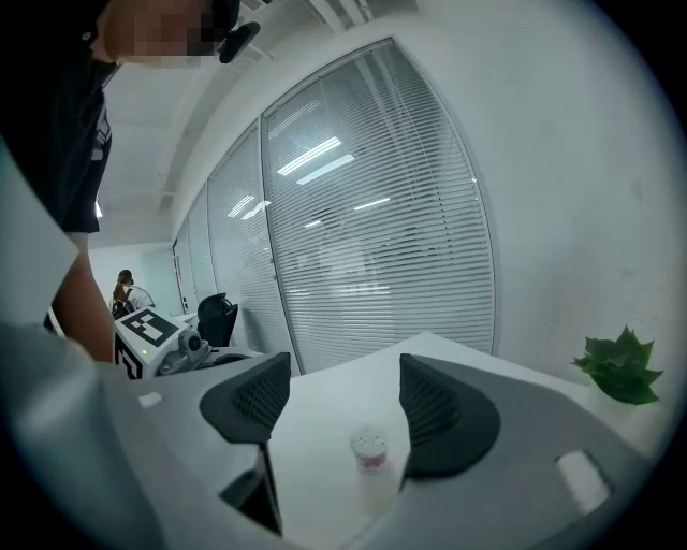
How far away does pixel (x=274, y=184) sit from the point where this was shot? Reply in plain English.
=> The depth is 95.1 centimeters.
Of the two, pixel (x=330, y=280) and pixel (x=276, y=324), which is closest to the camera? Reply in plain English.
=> The closer one is pixel (x=330, y=280).
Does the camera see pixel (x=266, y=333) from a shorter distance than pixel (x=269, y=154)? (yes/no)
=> No
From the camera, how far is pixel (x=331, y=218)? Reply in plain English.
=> 79.0 centimeters or so.
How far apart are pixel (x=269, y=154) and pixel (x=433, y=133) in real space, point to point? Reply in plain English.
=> Somewhere around 103.0 centimeters.
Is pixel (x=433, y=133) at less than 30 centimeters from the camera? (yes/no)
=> No
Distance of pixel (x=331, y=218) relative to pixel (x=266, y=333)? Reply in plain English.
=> ~101.1 centimeters
